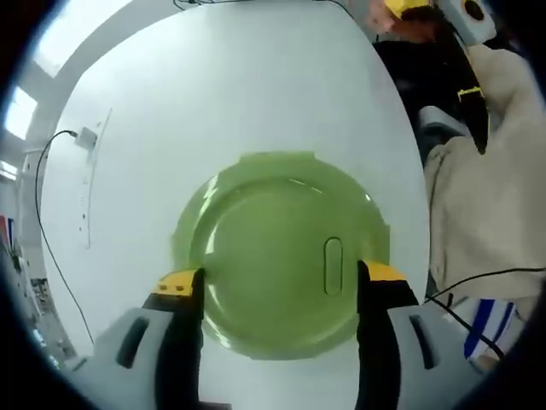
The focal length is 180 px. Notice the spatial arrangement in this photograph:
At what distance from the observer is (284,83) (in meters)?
0.22

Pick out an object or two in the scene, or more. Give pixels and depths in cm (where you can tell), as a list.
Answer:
- thin white strip [90,183]
- black cable [38,217]
- white tabletop [213,102]: 21.6 cm
- round green lid [273,256]: 11.8 cm

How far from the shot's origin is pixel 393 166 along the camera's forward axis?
20.0 centimetres

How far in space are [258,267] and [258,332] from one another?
0.06 m

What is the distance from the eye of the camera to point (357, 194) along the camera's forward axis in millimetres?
124

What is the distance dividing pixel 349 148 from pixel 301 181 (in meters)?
0.12

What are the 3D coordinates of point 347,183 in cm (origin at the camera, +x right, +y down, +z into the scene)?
(5.0, -0.9, 12.5)

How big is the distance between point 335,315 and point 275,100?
0.24 meters

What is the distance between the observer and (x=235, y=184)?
0.12 m

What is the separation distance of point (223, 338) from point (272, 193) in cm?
12.3

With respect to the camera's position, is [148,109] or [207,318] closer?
[207,318]

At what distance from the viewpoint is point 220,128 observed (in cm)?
21.0

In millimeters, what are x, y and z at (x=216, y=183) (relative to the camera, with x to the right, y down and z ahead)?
(-45, -9, 123)

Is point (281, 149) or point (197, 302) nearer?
point (197, 302)

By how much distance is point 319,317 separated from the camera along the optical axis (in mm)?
109

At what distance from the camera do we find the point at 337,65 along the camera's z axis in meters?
0.23

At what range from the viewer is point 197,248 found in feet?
0.39

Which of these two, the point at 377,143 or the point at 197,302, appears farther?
the point at 377,143
